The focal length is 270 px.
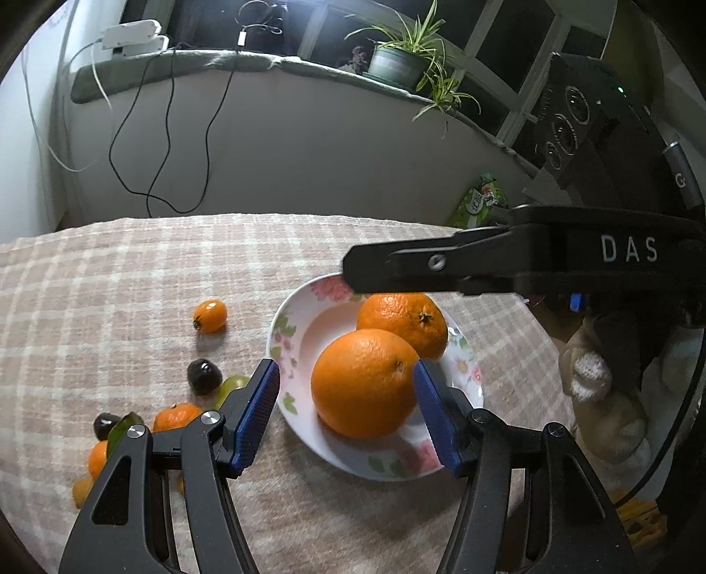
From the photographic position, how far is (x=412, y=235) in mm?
410

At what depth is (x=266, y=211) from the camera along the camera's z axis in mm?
631

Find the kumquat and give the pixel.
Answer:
(210,315)

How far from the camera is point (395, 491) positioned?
0.156m

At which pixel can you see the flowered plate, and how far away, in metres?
(287,335), 0.190 metres

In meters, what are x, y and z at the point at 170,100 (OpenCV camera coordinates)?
(-0.322, -0.351, 0.319)

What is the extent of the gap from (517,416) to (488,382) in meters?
0.056

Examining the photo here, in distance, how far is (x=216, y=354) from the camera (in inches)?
7.39

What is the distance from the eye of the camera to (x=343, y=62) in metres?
0.909

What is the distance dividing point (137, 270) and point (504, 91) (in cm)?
216.6

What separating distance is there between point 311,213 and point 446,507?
0.679m

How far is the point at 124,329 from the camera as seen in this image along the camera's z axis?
0.542 ft

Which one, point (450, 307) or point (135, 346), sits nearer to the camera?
point (135, 346)

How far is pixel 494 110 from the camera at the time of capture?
141.3 cm

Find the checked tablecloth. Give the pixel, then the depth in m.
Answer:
(132, 282), 0.193 m

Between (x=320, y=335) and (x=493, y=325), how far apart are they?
0.803 feet

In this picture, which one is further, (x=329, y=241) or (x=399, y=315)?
(x=329, y=241)

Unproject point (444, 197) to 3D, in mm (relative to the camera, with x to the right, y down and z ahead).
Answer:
(325, -324, 840)

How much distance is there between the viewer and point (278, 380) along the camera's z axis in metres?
0.117

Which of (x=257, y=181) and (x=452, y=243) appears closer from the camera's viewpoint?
(x=452, y=243)
